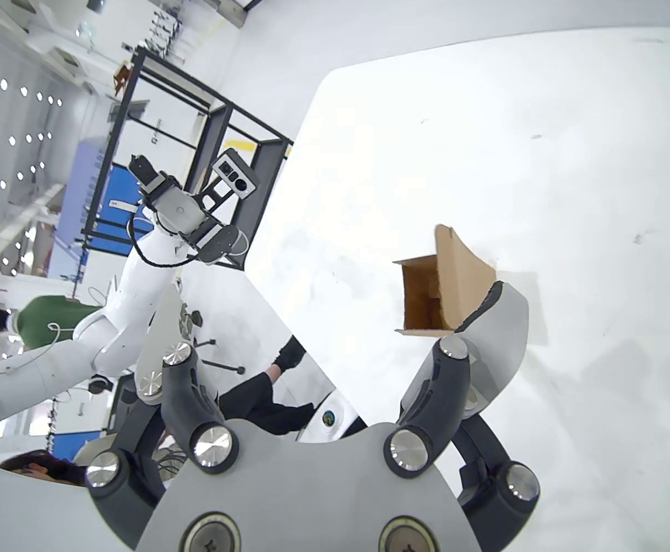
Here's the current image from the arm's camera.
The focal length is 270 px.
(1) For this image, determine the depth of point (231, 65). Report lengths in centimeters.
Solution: The camera is 294.7 centimeters from point (231, 65).
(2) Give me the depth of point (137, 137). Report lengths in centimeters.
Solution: The camera is 287.8 centimeters from point (137, 137).
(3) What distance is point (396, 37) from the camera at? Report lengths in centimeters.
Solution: 136.7 centimeters, roughly.
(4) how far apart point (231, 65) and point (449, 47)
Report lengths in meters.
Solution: Roughly 3.649 meters in a straight line.
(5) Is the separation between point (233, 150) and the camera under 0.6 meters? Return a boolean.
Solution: true
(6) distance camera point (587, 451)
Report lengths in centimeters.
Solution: The depth is 23.6 centimeters.
